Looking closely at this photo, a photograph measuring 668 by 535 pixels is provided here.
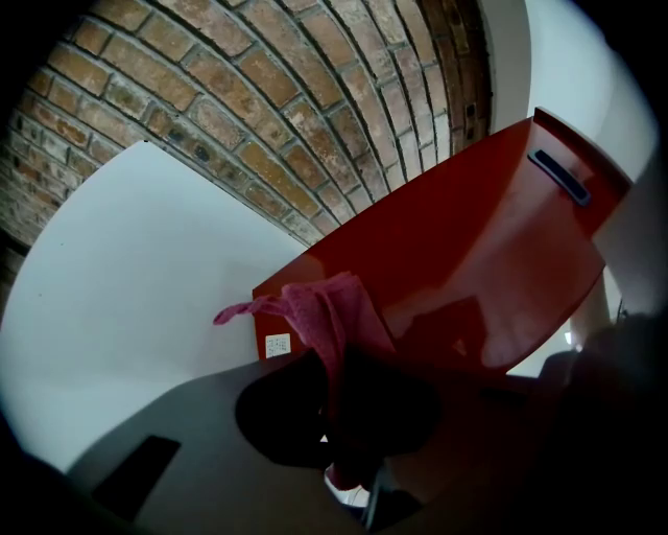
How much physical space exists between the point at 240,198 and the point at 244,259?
0.161 m

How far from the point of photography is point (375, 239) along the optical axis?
5.56 inches

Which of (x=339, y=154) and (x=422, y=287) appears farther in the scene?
(x=339, y=154)

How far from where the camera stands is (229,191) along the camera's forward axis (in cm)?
28.5

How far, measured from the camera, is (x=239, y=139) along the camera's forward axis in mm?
213

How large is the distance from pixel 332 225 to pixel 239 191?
0.275 meters

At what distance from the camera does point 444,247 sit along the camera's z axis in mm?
107

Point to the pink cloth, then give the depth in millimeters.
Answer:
(323, 312), 106 millimeters

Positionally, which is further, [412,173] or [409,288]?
[412,173]

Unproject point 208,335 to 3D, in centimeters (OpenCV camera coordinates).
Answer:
(-14.3, 7.7, 14.5)

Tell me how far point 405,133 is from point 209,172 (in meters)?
0.440

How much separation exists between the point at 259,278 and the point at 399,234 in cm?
23.9

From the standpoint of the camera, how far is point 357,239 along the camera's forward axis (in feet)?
0.497

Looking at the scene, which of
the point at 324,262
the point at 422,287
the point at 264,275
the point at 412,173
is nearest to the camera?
the point at 422,287

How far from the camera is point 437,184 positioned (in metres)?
0.125

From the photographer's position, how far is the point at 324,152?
28.5cm

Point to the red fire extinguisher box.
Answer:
(471, 251)

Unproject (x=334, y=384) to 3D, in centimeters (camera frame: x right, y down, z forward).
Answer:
(0.1, 7.8, 9.2)

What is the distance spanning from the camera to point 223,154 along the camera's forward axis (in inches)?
8.72
